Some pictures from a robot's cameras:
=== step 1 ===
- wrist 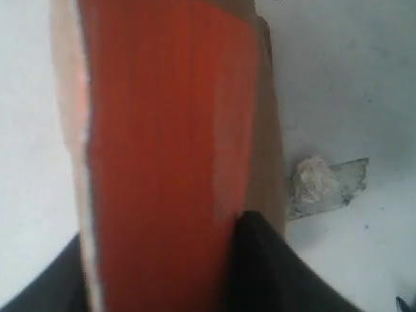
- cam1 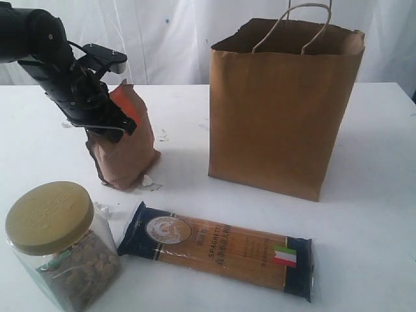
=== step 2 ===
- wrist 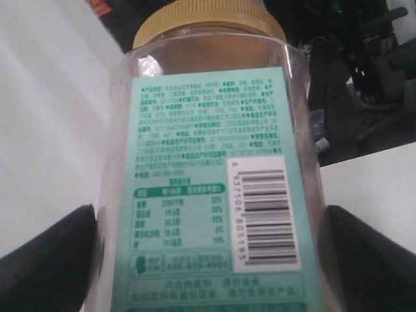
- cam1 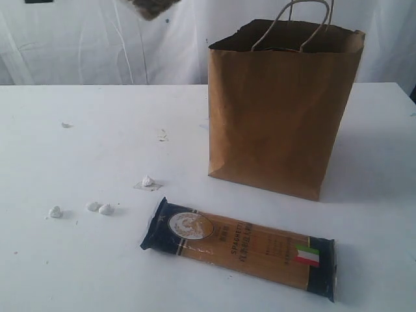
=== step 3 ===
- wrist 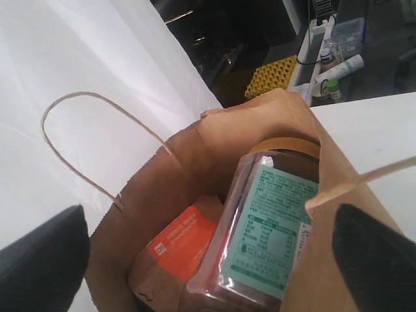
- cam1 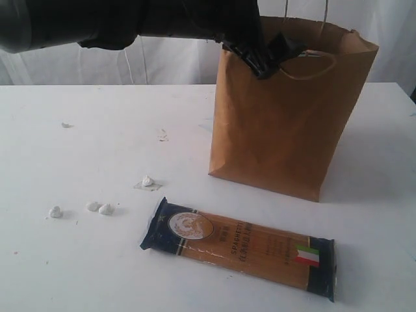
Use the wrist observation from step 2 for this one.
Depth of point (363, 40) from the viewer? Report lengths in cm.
In camera coordinates, point (363, 40) has a depth of 143.7 cm.
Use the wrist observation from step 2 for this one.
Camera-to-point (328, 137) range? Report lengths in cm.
As far as I can tell, point (328, 137) is 210.5 cm from the camera.
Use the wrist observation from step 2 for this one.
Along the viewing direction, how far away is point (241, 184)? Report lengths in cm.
The scene depth at point (241, 184) is 9.4 cm.
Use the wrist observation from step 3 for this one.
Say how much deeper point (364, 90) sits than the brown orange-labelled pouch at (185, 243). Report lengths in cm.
The camera's distance to point (364, 90) is greater than its distance to the brown orange-labelled pouch at (185, 243) by 131.1 cm.
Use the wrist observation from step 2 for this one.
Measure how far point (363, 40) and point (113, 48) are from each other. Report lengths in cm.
distance from point (363, 40) to point (113, 48) is roughly 111.8 cm
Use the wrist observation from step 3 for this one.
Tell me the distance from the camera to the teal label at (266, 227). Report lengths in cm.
In camera coordinates, the teal label at (266, 227) has a depth of 20.5 cm.
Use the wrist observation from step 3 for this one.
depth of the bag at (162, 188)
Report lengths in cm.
Measured from the camera, the bag at (162, 188) is 31.1 cm away.
